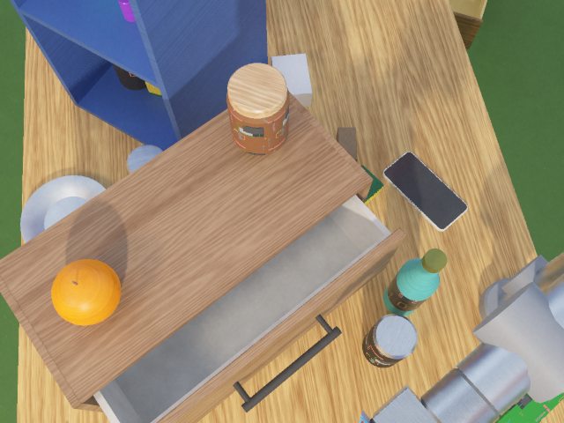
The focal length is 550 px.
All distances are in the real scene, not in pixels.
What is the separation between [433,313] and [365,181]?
372mm

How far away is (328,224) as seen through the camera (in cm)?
81.8

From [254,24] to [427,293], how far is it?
530 mm

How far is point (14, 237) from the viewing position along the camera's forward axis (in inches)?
73.54

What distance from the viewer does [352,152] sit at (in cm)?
101.5

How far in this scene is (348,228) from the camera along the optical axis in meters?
0.788

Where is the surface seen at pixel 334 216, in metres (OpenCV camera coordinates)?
(0.077, 0.007, 0.805)

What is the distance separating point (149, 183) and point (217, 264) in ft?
0.443

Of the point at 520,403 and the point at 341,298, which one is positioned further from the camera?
the point at 520,403

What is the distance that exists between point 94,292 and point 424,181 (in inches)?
26.12

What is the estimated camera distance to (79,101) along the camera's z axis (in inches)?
42.57

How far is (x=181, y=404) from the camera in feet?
1.923

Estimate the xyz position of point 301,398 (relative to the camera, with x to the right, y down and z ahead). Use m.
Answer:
(0.032, 0.302, 0.886)

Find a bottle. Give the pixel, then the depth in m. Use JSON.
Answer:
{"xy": [414, 283], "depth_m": 0.791}

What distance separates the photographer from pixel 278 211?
0.659 metres

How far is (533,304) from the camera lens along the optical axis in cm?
49.2

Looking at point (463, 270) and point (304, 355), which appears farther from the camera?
point (463, 270)

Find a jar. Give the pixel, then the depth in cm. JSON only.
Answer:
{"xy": [258, 108], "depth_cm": 59.6}

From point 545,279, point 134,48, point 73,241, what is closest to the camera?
point 73,241
